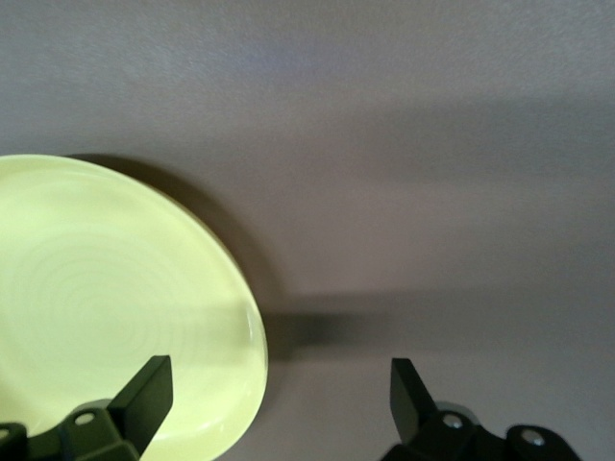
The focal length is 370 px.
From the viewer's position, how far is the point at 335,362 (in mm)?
191

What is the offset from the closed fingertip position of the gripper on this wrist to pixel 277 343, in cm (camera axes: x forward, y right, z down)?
(2.6, -0.6, -0.3)

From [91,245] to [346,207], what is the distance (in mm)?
121

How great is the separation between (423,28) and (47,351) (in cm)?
24.1

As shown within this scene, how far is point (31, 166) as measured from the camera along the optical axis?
15.9 cm

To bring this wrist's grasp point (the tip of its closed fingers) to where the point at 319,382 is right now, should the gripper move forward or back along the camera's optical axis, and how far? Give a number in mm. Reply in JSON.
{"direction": "forward", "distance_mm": 33}

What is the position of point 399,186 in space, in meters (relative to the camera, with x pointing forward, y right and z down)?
(0.158, 0.038, -0.019)

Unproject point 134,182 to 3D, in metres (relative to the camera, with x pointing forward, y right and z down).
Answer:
(0.147, -0.070, -0.019)

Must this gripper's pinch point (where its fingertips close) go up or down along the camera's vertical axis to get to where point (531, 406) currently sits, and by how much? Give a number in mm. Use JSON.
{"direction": "down", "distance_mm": 31}

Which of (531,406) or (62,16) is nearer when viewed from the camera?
(62,16)

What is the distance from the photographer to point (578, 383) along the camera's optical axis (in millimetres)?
184

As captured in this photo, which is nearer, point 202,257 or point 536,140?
point 536,140

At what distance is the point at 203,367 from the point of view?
0.634 feet

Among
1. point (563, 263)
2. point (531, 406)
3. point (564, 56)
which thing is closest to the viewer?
point (564, 56)

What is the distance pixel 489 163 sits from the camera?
0.152 m

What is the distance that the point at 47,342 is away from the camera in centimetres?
19.9

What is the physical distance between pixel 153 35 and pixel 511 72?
139 millimetres

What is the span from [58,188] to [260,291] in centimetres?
10.2

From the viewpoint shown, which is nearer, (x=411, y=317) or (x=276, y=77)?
(x=276, y=77)

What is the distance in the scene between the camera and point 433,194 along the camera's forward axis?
0.158 metres

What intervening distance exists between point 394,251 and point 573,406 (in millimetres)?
128

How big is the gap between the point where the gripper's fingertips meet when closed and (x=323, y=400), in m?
0.052

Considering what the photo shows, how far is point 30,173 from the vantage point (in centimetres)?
16.1

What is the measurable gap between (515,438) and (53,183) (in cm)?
19.5

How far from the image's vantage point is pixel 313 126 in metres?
0.152

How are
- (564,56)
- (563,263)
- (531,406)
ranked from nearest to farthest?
(564,56)
(563,263)
(531,406)

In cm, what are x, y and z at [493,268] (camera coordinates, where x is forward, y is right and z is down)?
(16.7, 8.3, 1.6)
